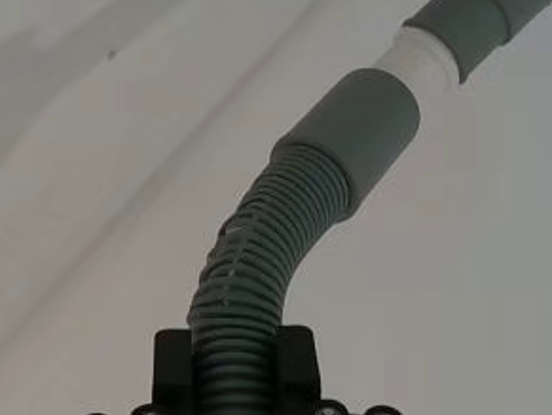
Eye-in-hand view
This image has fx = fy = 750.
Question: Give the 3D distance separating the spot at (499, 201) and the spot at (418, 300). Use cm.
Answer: 9.2

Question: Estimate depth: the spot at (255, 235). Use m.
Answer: 0.175

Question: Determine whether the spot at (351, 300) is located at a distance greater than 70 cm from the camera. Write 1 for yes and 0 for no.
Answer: 0

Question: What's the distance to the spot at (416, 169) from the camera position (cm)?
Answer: 52.1

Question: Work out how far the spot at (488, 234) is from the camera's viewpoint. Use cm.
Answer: 50.9

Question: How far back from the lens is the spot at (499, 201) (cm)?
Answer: 51.9

